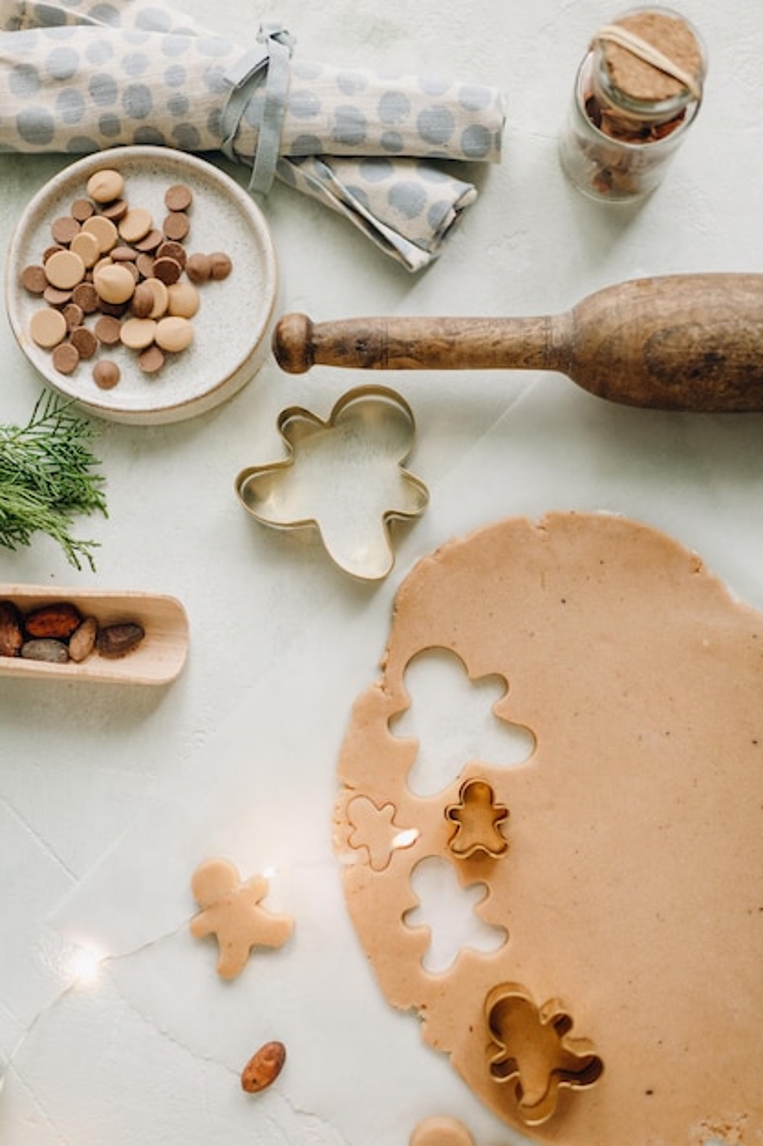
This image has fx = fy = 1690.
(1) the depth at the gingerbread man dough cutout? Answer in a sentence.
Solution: Seen from the camera, the gingerbread man dough cutout lies at a depth of 708 millimetres.
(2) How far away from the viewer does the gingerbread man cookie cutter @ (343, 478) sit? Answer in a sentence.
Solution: From the viewpoint of this photo, the gingerbread man cookie cutter @ (343, 478) is 716 millimetres away.
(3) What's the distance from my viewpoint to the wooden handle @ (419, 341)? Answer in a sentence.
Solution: From the viewpoint of this photo, the wooden handle @ (419, 341) is 683 millimetres away.
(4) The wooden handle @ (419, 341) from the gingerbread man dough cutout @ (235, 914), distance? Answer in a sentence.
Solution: Measured in 3D, the distance from the wooden handle @ (419, 341) to the gingerbread man dough cutout @ (235, 914) is 250 millimetres.
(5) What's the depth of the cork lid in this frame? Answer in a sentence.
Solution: From the look of it, the cork lid is 656 millimetres from the camera.
